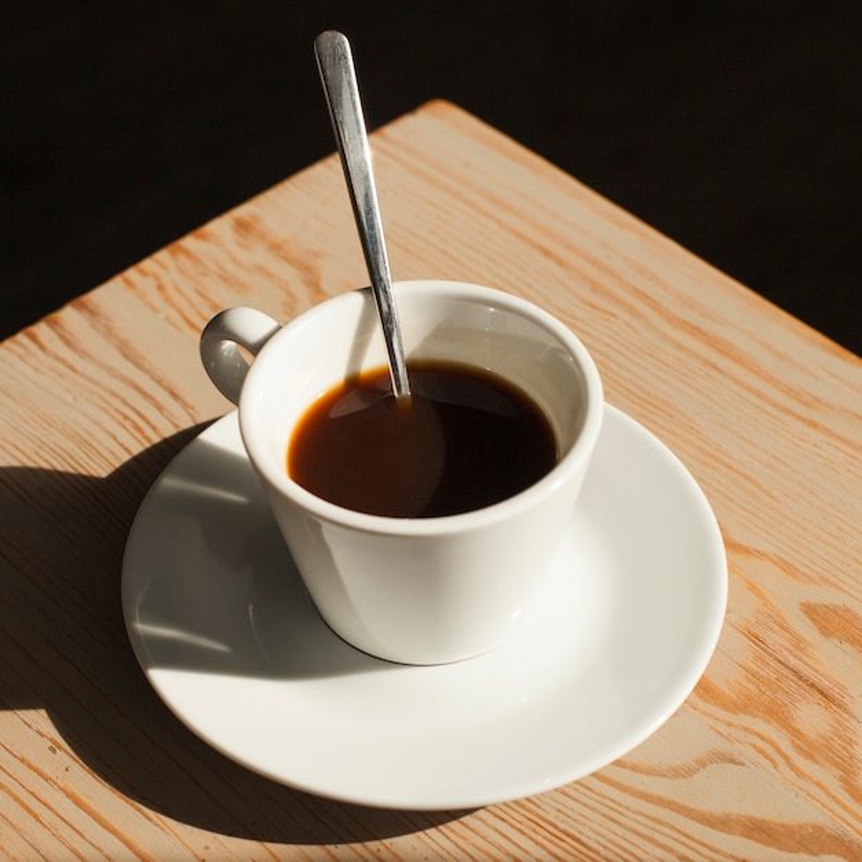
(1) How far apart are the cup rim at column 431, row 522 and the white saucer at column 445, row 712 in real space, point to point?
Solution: Somewhere around 5.6 centimeters.
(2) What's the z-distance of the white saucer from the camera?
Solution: 42.0 centimeters, roughly.
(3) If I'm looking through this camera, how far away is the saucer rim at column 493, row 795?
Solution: Around 39.5 centimeters.
